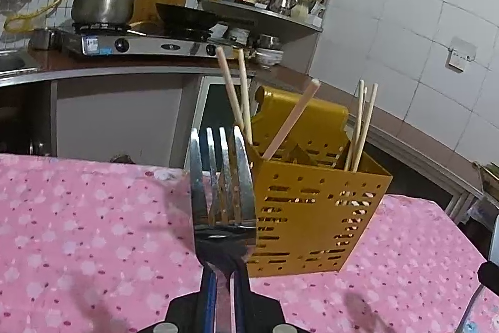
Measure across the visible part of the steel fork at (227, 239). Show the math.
Actual span ≈ 2.5 cm
Endpoints: (194, 242), (256, 238)
Span in pixels = √((256 - 194)² + (242 - 238)²) = 62 px
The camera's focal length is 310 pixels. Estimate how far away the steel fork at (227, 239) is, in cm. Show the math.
Distance from the camera = focal length × actual span / span in pixels = 310 × 2.5 / 62 = 12.5 cm
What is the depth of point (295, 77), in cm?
148.5
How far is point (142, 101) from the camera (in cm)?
109.4
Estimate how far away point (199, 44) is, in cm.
113.1
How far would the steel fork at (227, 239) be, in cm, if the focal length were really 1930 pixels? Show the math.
Distance from the camera = focal length × actual span / span in pixels = 1930 × 2.5 / 62 = 77.8 cm
